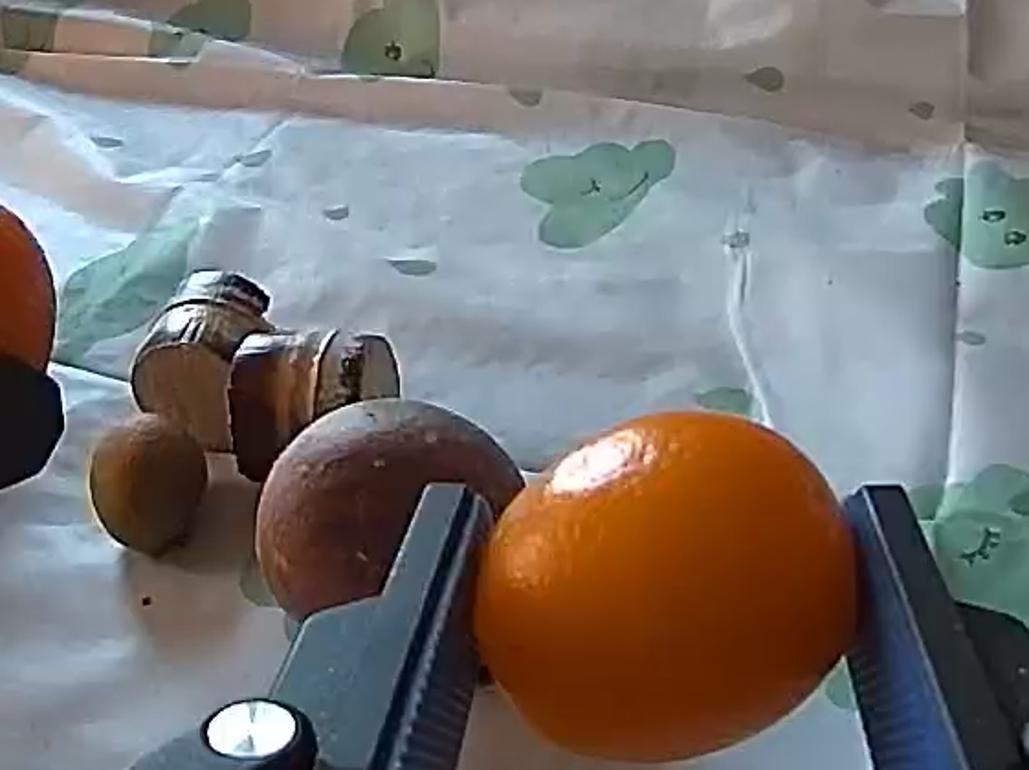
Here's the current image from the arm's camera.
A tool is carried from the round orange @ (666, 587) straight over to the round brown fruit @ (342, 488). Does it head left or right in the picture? left
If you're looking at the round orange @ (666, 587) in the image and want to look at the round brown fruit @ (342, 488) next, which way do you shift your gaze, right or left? left
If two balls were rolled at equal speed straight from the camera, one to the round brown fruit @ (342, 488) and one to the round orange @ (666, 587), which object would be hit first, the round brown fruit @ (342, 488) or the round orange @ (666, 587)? the round orange
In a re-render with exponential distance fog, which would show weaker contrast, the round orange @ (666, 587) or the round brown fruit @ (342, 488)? the round brown fruit
